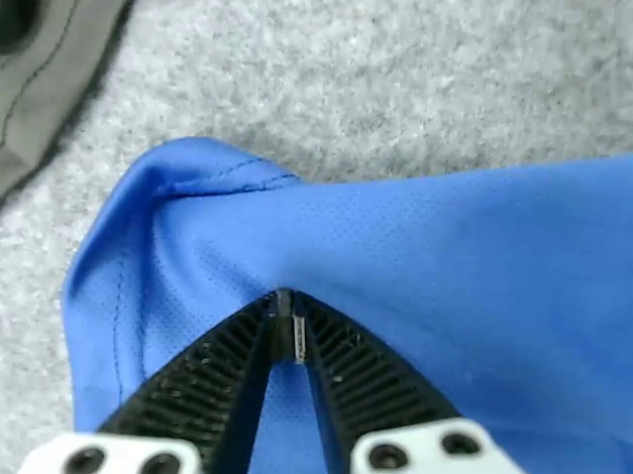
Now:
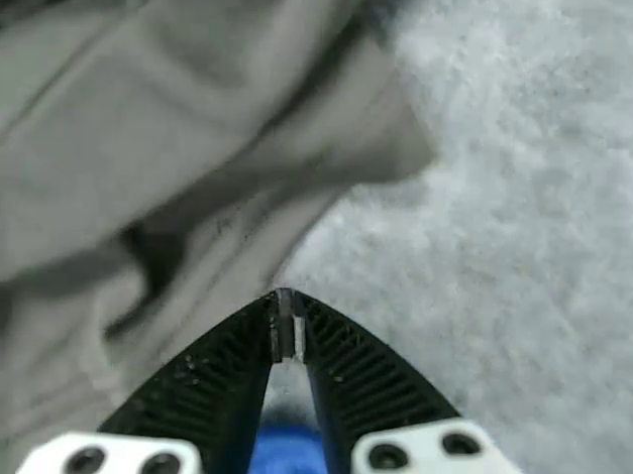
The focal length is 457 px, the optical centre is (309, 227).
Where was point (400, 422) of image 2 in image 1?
on the gripper
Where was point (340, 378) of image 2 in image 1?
on the gripper
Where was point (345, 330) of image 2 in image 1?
on the gripper
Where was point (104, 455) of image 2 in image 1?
on the gripper
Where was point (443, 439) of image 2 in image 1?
on the gripper
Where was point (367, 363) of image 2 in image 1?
on the gripper
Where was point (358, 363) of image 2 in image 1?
on the gripper
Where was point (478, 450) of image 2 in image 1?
on the gripper
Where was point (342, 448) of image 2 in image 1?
on the gripper
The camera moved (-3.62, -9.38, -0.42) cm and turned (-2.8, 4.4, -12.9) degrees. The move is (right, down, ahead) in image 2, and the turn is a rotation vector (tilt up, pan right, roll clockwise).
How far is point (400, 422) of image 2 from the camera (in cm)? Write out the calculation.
Same point in image 1: it moves with the camera, so can't triangulate
Depth by eye ≈ 8.0 cm
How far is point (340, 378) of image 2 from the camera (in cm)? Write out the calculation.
Same point in image 1: it moves with the camera, so can't triangulate
Depth by eye ≈ 9.2 cm
